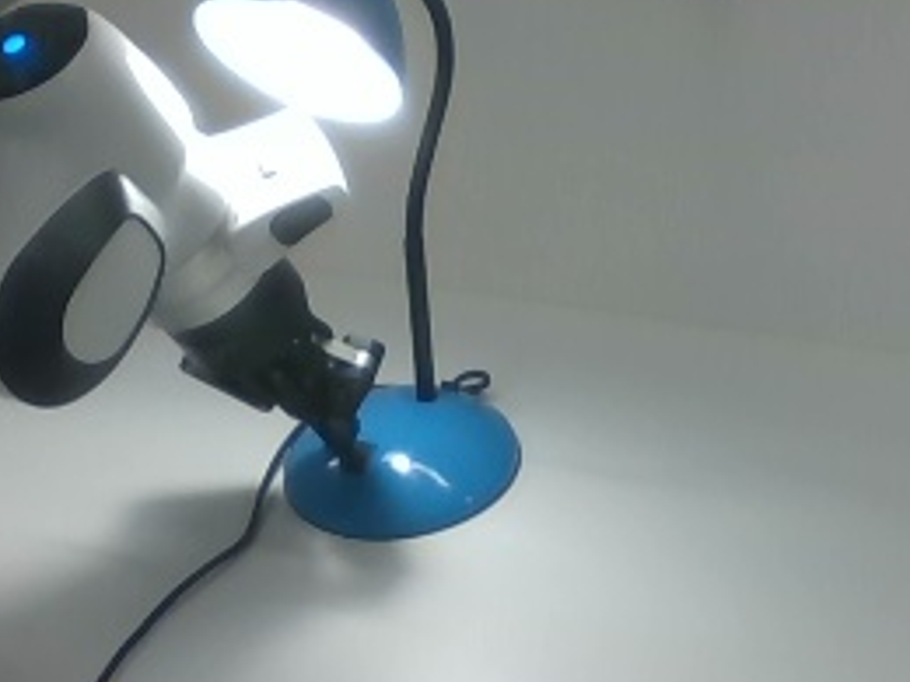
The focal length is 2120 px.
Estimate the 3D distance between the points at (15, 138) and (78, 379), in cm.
11.3
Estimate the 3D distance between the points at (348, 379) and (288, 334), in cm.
5.2
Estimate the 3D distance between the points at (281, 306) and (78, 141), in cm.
18.2
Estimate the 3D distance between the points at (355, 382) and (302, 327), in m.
0.044
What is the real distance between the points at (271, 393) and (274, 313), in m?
0.087
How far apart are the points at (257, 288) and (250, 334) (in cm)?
2.5
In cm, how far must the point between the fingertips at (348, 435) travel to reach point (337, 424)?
2.9
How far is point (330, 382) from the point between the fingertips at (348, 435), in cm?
5.3
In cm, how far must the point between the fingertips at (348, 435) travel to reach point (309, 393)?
7.5
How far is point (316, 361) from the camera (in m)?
1.135
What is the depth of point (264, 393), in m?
1.179
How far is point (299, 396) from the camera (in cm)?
116.7
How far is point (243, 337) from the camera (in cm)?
109.6
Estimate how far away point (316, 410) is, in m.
1.189
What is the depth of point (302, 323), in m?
1.121
